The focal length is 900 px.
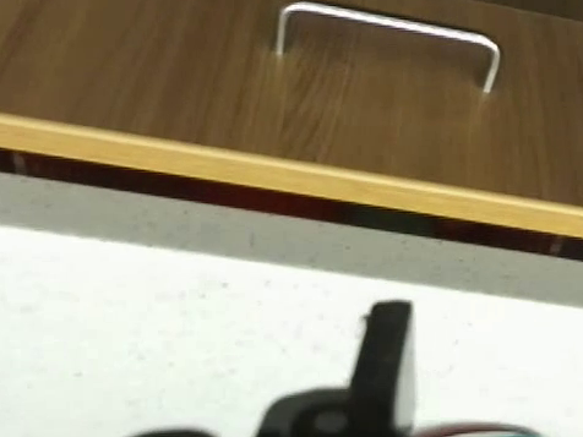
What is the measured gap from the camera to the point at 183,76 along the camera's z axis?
420 mm

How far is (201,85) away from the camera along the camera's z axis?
16.44 inches

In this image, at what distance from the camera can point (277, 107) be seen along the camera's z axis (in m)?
0.41

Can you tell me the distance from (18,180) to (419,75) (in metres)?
0.18

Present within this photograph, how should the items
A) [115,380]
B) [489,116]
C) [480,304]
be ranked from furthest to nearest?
[115,380] → [489,116] → [480,304]

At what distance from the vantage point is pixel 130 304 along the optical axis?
0.41 metres

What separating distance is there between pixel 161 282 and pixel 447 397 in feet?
0.49

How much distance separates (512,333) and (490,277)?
3.1cm

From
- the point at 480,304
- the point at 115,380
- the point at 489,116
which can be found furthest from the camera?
the point at 115,380

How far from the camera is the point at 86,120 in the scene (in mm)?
394

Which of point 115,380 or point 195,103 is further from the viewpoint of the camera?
point 115,380

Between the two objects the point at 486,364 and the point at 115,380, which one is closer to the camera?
the point at 486,364

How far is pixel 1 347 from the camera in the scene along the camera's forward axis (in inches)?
17.75

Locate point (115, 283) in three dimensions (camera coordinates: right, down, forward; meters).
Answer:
(-0.072, 0.028, 0.404)

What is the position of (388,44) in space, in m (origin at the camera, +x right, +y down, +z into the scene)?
(0.049, -0.088, 0.451)

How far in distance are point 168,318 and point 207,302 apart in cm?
2.2

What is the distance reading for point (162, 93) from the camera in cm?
41.1

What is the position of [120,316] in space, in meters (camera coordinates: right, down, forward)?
(-0.073, 0.043, 0.421)

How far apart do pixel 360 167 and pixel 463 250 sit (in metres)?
0.06

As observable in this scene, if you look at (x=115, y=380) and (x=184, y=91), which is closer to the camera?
(x=184, y=91)

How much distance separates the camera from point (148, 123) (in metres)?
0.40

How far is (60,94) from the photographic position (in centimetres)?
40.4

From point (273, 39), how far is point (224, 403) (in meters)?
0.18
